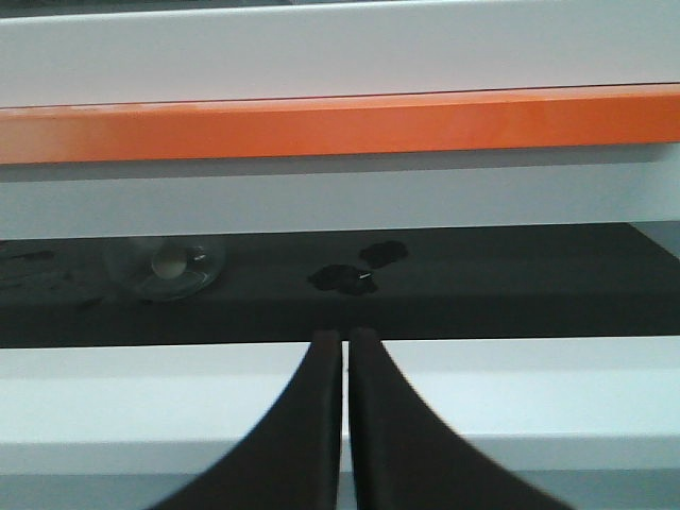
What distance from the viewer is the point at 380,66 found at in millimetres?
226

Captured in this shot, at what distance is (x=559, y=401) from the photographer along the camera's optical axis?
0.229 metres

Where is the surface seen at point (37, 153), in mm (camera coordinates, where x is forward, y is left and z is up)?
(220, 127, 35)

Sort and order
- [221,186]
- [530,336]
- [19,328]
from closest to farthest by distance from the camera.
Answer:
[221,186] → [530,336] → [19,328]

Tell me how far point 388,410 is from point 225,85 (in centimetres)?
18.7

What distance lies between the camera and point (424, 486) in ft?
0.201

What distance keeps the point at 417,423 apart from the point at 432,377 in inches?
6.97

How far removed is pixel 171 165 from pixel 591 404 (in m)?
0.209

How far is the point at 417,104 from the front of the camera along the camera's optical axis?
21.1 cm

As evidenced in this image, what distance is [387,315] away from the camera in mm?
342

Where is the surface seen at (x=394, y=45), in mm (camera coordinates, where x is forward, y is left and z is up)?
(222, -22, 81)

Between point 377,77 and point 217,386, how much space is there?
15.8 cm

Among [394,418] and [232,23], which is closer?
[394,418]

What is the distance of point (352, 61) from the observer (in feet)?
0.740

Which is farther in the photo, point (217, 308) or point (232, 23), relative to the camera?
point (217, 308)

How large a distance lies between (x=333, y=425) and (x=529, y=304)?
29.7cm

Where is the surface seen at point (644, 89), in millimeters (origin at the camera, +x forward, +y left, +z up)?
(214, -122, 60)

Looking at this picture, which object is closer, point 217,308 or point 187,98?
point 187,98

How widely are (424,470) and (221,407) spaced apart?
0.605 feet

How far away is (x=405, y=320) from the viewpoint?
335 millimetres

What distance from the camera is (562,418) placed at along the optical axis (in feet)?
0.724

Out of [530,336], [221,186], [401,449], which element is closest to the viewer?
[401,449]

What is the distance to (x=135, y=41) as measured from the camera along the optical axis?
22.4cm
